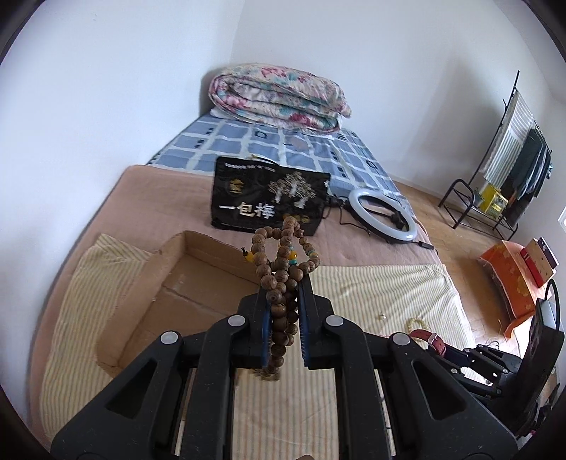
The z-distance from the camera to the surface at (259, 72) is eight hundred seventy-two millimetres.
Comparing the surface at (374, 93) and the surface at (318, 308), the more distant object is the surface at (374, 93).
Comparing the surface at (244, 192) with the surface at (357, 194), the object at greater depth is the surface at (357, 194).
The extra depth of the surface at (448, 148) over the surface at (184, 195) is one thousand eighty-five millimetres.
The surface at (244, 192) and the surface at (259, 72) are eight hundred seven millimetres apart.
